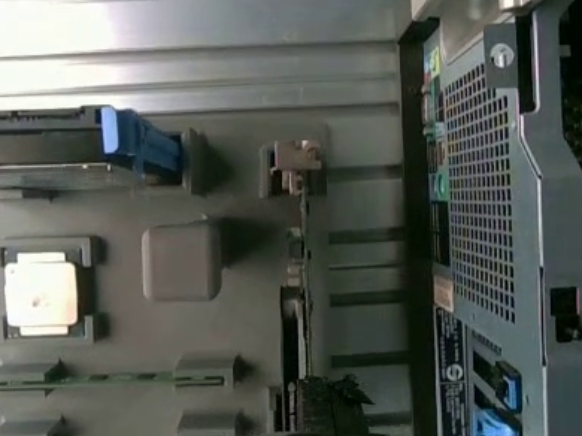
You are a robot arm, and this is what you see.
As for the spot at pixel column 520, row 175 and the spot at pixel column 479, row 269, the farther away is the spot at pixel column 479, row 269.
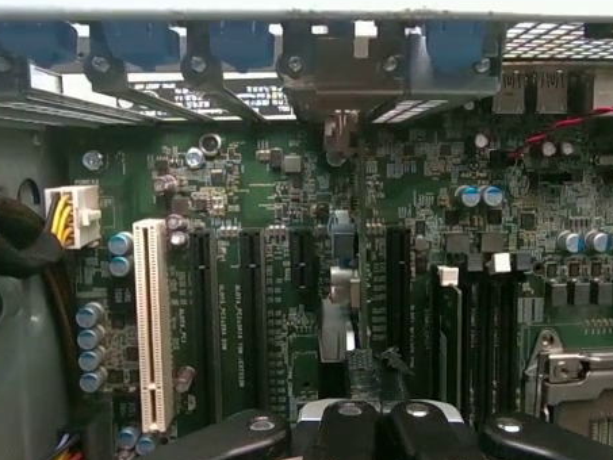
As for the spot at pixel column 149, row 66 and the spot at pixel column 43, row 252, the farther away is the spot at pixel column 43, row 252.
